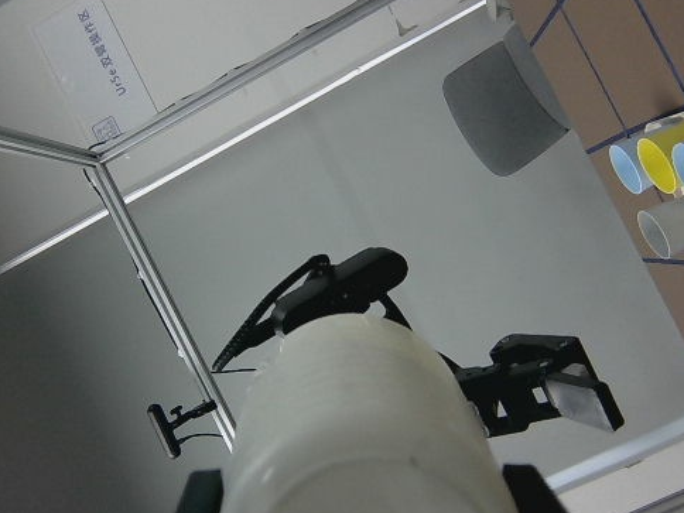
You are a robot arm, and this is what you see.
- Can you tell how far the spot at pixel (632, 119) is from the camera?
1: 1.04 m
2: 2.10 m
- 1
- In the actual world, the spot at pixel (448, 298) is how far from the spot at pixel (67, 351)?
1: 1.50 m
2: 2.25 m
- 1
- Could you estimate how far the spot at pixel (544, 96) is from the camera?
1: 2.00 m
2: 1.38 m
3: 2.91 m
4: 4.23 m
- 1
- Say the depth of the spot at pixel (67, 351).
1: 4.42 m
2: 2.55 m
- 2
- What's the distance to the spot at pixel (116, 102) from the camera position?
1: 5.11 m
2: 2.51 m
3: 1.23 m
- 2
